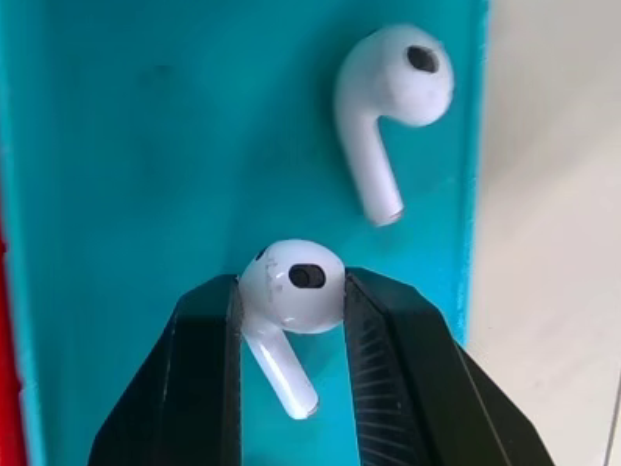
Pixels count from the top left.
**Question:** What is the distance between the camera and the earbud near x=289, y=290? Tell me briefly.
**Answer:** 9.8 centimetres, roughly.

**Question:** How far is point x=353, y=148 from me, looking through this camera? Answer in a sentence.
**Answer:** Its depth is about 12.0 centimetres.

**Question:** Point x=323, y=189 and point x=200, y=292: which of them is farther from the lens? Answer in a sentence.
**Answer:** It's point x=323, y=189.

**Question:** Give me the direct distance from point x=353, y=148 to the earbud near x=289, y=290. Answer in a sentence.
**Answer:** The distance is about 3.5 centimetres.

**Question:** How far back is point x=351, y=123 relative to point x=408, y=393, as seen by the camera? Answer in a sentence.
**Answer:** Point x=351, y=123 sits 5.0 centimetres further back.

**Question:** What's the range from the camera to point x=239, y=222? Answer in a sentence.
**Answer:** That's 12.2 centimetres.

